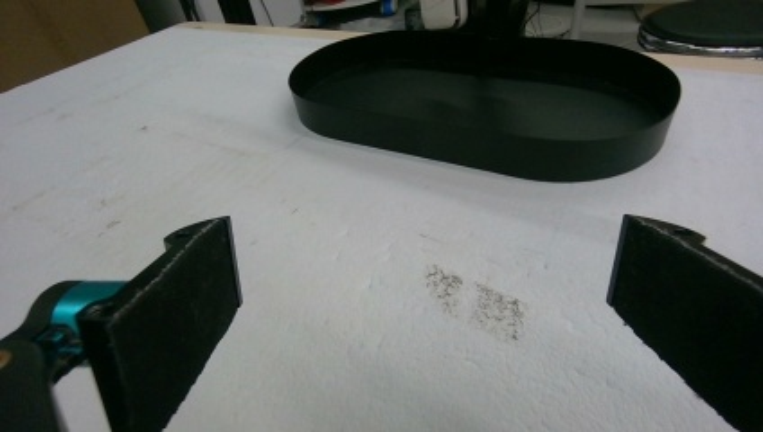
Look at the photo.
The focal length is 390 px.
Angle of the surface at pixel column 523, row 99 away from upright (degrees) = 88
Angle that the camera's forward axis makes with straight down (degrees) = 49
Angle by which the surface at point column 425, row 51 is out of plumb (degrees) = 5
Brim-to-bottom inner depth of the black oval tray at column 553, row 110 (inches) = 1
